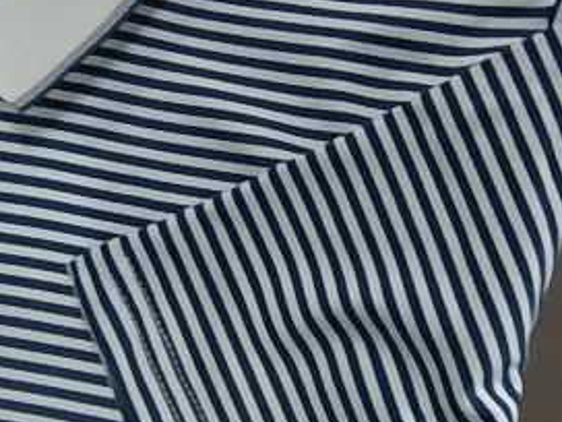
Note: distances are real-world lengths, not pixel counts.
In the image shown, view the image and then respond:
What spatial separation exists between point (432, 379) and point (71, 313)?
0.113m

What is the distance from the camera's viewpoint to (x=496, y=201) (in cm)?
25.9

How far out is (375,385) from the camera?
259 mm

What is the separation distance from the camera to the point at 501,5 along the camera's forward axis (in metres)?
0.274

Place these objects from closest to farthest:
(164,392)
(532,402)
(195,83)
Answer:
(532,402) < (164,392) < (195,83)

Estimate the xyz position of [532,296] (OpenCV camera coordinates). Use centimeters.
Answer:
(6.8, 2.3, 25.2)

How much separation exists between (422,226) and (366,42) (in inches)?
2.32

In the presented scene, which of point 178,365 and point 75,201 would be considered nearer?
point 178,365

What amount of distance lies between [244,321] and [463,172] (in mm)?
77

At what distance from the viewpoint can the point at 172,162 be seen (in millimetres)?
298

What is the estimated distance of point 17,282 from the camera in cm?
30.1

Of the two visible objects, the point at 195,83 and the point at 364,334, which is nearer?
the point at 364,334

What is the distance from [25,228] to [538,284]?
6.19 inches

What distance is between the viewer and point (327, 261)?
0.906 ft

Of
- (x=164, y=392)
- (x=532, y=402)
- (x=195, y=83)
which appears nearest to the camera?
(x=532, y=402)

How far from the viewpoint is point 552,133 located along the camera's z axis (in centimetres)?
25.8

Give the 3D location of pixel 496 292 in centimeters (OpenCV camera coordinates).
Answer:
(5.8, 2.2, 25.2)

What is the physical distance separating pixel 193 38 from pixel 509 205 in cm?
11.3

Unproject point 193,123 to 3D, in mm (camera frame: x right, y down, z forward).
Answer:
(-26, -26, 298)

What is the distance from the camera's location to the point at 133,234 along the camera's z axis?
0.952ft

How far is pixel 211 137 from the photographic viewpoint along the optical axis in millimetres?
295

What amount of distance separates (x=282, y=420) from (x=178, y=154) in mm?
87
